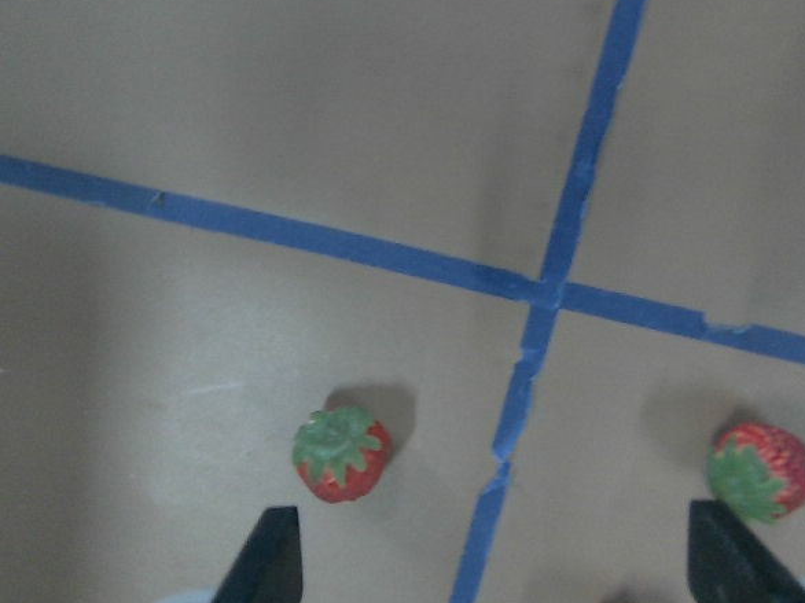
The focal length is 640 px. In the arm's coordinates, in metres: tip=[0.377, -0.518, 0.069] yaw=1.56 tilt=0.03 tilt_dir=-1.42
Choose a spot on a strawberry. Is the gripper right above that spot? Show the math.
Strawberry: pixel (761, 473)
Going straight down, the gripper lands at: (482, 430)
Gap right in the image ≈ 0.086 m
Gap up in the image ≈ -0.006 m
Image right, in the arm's axes = (cos(yaw), sin(yaw)) = (cos(1.56), sin(1.56)) = (0.011, 1.000)
Image up, in the arm's axes = (-sin(yaw), cos(yaw)) = (-1.000, 0.011)
Move = gap right · image right + gap up · image up = 0.086 · (0.011, 1.000) + (-0.006) · (-1.000, 0.011) = (0.007, 0.086) m
Goal = tip + move = (0.377, -0.518) + (0.007, 0.086) = (0.384, -0.432) m
Distance to move = √(0.007² + 0.086²) = 0.086 m
Lined up (within 0.02 m)? 0.086 ≥ 0.02, so no
